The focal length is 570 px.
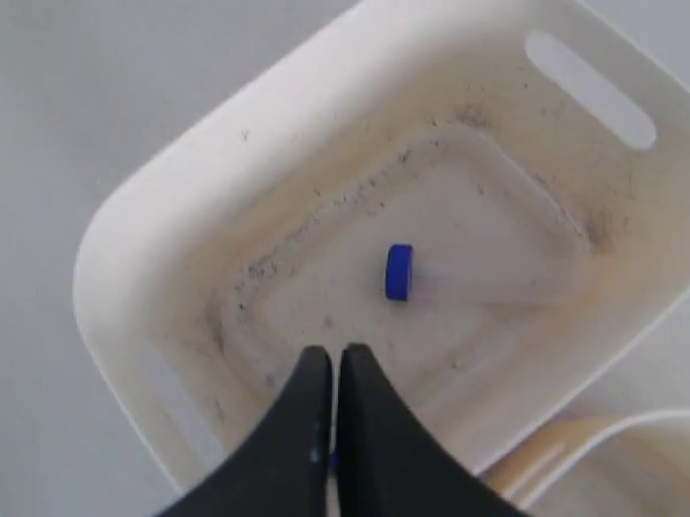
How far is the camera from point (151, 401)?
0.241m

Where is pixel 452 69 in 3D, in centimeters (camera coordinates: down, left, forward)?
(-10.4, -5.9, 31.3)

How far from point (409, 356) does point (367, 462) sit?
0.886 feet

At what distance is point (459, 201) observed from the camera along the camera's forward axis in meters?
0.360

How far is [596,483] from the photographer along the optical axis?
0.317 meters

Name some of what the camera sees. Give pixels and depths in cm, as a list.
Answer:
- blue-capped tube [399, 273]: 33.3 cm

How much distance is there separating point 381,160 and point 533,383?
0.583 feet

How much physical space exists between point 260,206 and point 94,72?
200mm

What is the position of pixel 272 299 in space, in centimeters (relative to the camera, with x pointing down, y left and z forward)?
(2.6, 4.6, 36.3)

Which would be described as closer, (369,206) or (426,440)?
(426,440)

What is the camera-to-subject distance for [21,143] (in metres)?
0.418

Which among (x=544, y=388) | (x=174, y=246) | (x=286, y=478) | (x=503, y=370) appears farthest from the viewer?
(x=503, y=370)

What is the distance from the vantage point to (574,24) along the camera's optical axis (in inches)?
9.49

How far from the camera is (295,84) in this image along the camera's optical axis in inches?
10.12

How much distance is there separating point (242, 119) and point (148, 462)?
8.79 inches

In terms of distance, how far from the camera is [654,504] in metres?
0.311

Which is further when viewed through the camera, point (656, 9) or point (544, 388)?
point (656, 9)

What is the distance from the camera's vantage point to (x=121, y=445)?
35.9 cm
